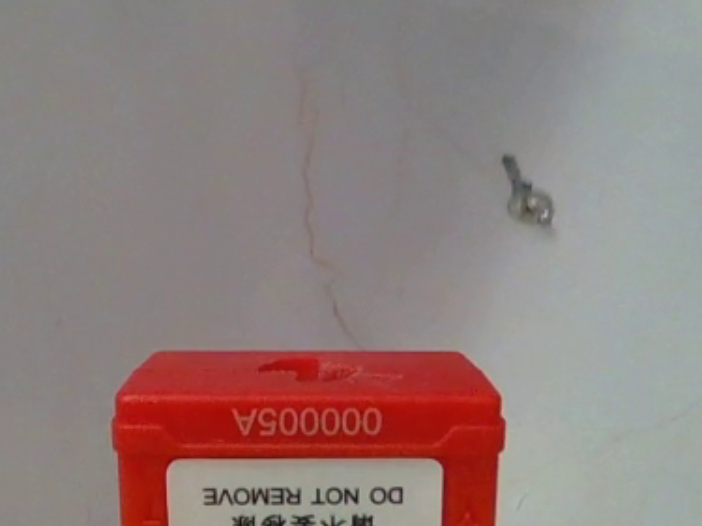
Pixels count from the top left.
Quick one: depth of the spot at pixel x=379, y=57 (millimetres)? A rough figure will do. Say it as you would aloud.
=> Three hundred thirty-six millimetres
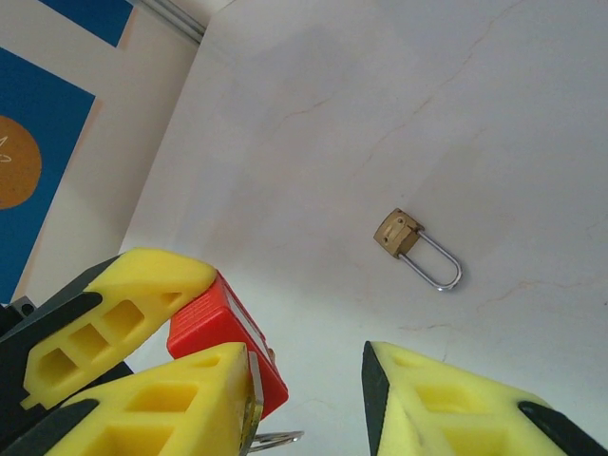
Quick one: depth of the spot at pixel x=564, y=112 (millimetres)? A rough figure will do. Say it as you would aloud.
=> Two hundred twenty-six millimetres
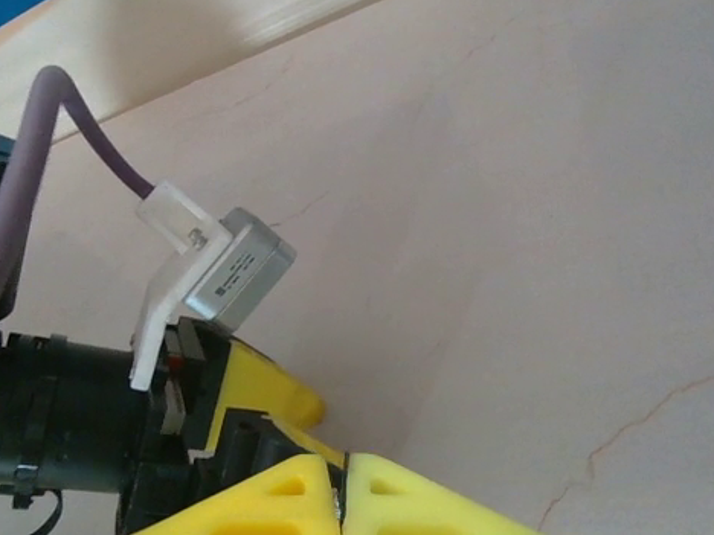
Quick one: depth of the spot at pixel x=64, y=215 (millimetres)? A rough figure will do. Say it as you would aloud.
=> Five hundred sixty-four millimetres
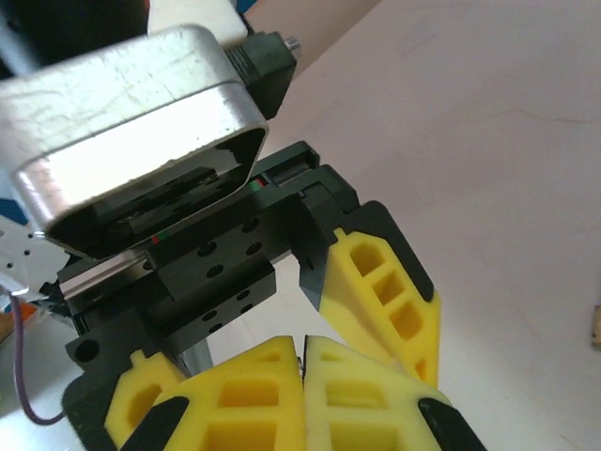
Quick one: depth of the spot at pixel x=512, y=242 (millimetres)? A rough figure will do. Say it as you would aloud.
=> Two hundred ninety-four millimetres
